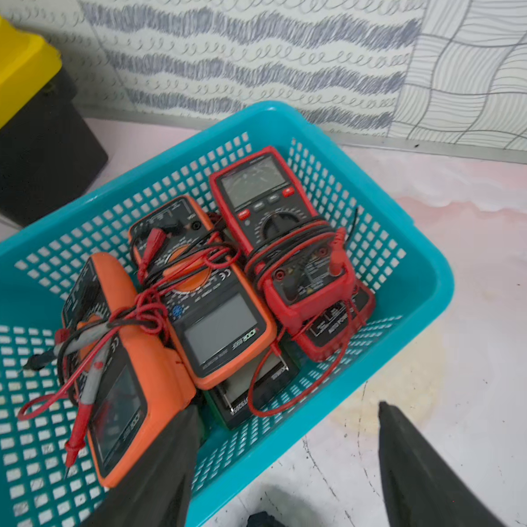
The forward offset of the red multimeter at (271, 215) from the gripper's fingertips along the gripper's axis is twenty centimetres.
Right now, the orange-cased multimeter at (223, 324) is seventeen centimetres from the gripper tips.
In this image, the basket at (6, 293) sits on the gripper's left.
